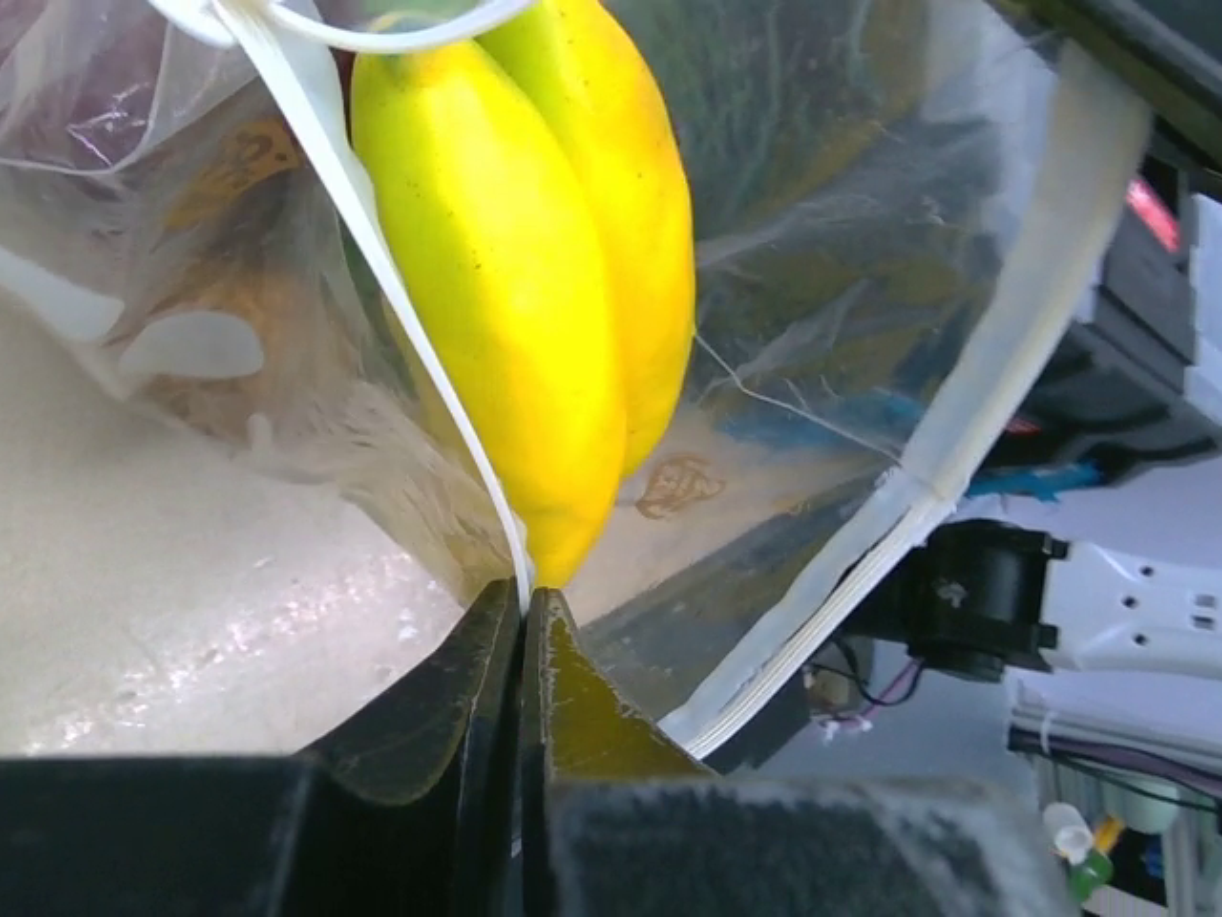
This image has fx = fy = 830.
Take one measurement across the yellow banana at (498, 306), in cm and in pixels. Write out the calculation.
Actual span ≈ 2.8 cm
Edges: (429, 334), (606, 263)
Span in the image = sqrt((606 - 429)^2 + (334 - 263)^2) = 191 px
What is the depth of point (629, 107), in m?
0.123
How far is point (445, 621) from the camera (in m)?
0.371
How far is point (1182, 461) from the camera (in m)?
0.496
